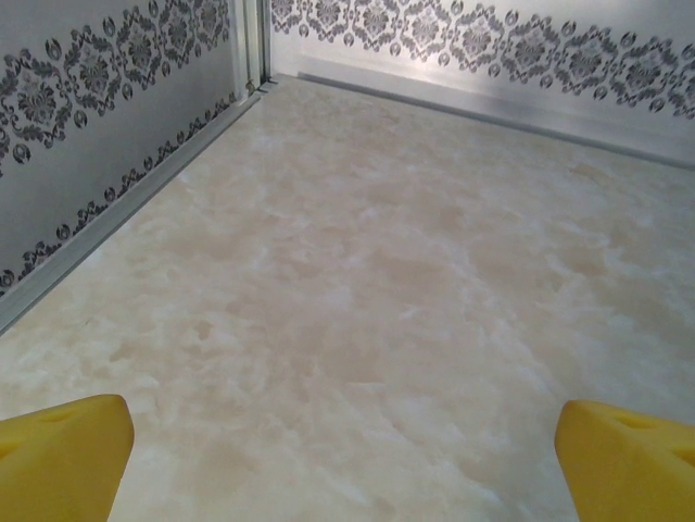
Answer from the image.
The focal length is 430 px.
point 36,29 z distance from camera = 30.0 cm
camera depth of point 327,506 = 20.7 cm
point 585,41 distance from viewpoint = 45.0 cm
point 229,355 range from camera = 26.0 cm
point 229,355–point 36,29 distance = 26.9 cm
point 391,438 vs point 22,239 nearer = point 391,438
